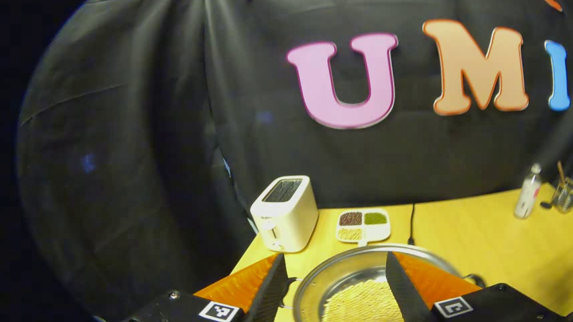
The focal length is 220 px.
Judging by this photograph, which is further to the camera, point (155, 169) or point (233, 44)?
point (233, 44)

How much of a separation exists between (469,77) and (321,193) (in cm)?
63.7

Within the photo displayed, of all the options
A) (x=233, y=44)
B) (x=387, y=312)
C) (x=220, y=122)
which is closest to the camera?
(x=387, y=312)

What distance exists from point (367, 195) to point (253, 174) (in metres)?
0.417

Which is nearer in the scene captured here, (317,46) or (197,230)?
(317,46)

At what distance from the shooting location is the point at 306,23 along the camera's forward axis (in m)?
0.492

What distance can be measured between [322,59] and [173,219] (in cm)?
69.2

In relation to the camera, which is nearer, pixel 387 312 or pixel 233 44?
pixel 387 312

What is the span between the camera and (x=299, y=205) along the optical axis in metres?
0.556

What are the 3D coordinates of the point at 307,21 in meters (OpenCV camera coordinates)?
(0.035, -0.450, 0.488)

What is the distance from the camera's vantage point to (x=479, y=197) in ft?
1.653

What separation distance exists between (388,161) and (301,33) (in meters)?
0.503

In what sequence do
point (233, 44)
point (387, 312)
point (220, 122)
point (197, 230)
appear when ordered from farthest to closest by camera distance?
point (220, 122), point (197, 230), point (233, 44), point (387, 312)

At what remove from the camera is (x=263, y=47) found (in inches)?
22.61

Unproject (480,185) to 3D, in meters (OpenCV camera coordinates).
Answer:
(0.638, 0.097, 0.491)

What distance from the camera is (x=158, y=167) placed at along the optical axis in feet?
1.846

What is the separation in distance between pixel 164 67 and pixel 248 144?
1.413 ft

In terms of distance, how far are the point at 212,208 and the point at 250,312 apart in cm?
72.5

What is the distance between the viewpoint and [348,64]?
1.650ft

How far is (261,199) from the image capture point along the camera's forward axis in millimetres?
594

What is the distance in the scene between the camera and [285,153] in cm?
71.3

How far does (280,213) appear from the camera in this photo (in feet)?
1.671

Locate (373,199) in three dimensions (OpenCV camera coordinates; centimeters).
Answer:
(29.2, 15.0, 67.3)
